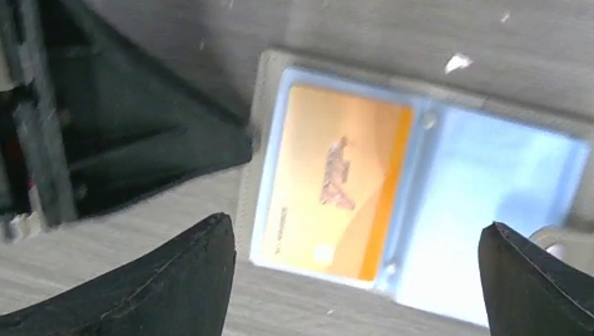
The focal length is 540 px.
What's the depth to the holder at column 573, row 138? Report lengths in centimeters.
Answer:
It's 21.8 cm away.
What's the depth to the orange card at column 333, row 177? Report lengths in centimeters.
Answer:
It's 24.4 cm away.
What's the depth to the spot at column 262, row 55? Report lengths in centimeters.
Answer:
It's 25.3 cm away.
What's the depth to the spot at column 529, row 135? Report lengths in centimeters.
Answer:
It's 22.2 cm away.
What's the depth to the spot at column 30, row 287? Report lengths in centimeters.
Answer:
It's 31.9 cm away.
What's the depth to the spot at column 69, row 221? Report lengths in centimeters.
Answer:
It's 20.2 cm away.
